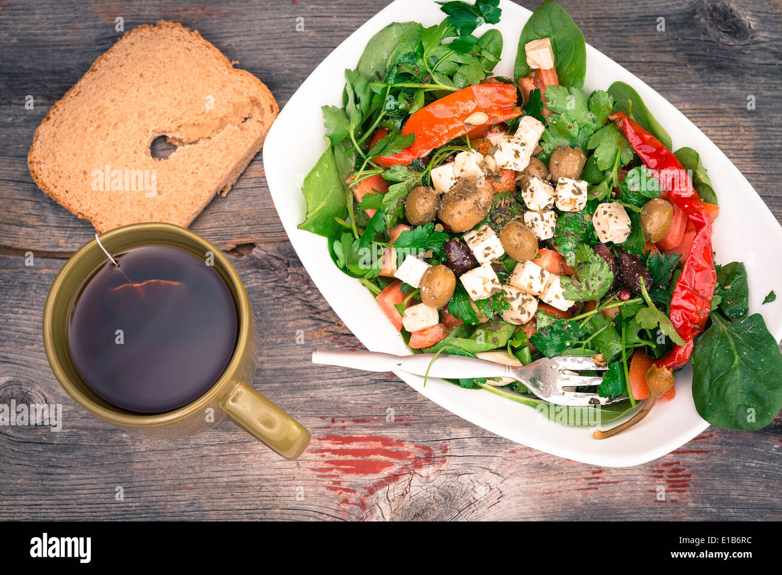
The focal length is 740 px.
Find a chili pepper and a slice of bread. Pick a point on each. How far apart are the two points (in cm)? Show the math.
Chili pepper: at (701, 250), depth ~ 37.5 cm
Slice of bread: at (147, 111), depth ~ 44.8 cm
Gap across the image ~ 31.8 cm
Depth gap = 44.8 - 37.5 = 7.3 cm
Total distance = sqrt(gap across the image**2 + depth gap**2) = sqrt(31.8**2 + 7.3**2) = 32.6 cm
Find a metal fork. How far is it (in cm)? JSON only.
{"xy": [460, 366], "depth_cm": 37.1}
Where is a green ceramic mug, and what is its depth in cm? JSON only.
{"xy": [207, 403], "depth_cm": 32.6}
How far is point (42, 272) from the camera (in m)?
0.45
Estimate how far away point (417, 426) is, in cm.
44.3
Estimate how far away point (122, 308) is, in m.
0.36
